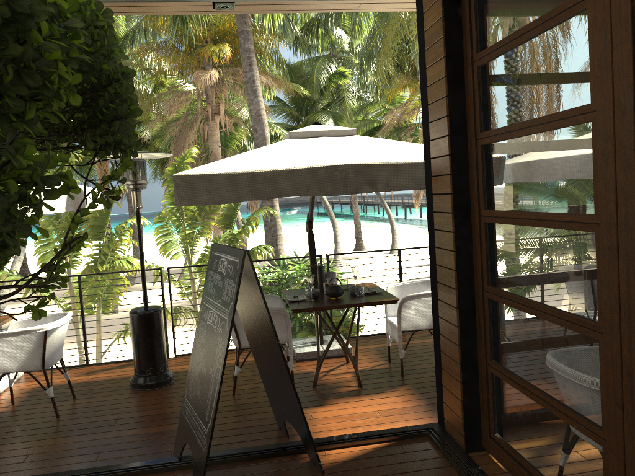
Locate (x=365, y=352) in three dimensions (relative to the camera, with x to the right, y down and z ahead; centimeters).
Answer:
(50, 131, 572)

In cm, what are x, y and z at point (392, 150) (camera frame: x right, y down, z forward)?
(58, -60, 427)

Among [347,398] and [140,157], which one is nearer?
[347,398]

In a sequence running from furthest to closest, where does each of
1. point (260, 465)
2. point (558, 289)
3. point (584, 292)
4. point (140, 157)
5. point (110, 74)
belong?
point (140, 157)
point (260, 465)
point (558, 289)
point (584, 292)
point (110, 74)

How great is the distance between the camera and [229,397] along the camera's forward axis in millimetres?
4681

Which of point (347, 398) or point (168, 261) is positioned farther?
point (168, 261)

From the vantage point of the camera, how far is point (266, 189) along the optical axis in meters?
3.78

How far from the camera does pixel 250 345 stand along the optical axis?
3.86 metres

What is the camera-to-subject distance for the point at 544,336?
269cm

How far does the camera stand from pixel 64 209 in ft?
14.9

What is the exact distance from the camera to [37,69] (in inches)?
24.4

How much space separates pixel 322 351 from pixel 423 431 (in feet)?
6.52

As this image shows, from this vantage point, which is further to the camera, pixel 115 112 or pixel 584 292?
pixel 584 292

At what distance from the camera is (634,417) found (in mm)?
2070

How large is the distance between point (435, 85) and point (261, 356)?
209 cm

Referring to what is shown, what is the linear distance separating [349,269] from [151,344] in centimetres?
2199

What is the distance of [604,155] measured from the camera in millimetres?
2127

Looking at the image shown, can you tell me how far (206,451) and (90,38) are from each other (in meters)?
2.53

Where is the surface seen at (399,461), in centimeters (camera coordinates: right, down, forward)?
(51, 145, 340)

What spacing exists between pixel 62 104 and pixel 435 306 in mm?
3316

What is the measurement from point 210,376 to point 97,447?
132cm

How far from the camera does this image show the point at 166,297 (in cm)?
2210

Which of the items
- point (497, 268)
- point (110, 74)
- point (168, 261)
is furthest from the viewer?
point (168, 261)
